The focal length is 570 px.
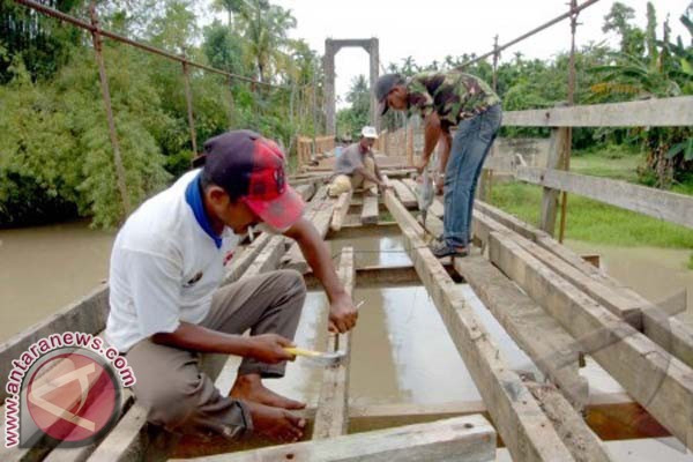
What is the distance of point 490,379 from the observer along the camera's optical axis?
1.65 metres

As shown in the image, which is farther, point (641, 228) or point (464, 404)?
point (641, 228)

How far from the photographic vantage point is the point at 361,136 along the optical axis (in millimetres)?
6797

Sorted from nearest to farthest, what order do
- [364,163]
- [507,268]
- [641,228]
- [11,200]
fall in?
[507,268], [364,163], [641,228], [11,200]

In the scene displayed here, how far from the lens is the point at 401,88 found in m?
3.09

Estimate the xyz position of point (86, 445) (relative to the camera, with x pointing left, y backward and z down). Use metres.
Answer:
(0.71, -1.57, 0.59)

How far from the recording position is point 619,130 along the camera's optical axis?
1406 cm

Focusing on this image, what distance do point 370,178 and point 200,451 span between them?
16.2 ft

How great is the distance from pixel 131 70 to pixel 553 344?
1171cm

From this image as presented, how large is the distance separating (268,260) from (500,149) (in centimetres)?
1464

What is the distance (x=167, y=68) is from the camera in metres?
13.5

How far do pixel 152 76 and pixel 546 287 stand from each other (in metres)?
12.8

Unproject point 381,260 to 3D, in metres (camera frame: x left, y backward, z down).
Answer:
(-0.48, -7.75, 0.40)

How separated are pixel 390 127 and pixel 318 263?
27.1m

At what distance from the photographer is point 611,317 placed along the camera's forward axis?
1979 millimetres

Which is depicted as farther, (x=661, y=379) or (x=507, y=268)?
(x=507, y=268)

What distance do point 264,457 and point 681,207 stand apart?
6.14ft

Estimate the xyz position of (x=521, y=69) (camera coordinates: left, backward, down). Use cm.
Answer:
(-828, -2702, -765)

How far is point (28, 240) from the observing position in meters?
13.0

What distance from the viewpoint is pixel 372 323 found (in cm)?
612

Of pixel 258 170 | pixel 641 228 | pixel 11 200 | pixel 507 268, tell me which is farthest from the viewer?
pixel 11 200

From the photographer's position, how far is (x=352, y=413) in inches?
72.7
